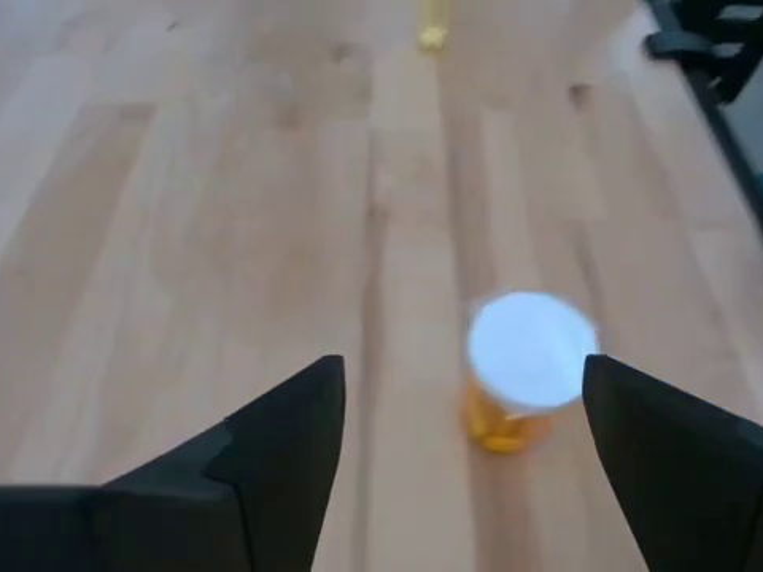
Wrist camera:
Measure the gap from the fingertips to the amber white-capped medicine bottle at pixel column 522, row 371. Answer in a sentence.
The amber white-capped medicine bottle at pixel column 522, row 371 lies roughly 6.6 cm from the fingertips.
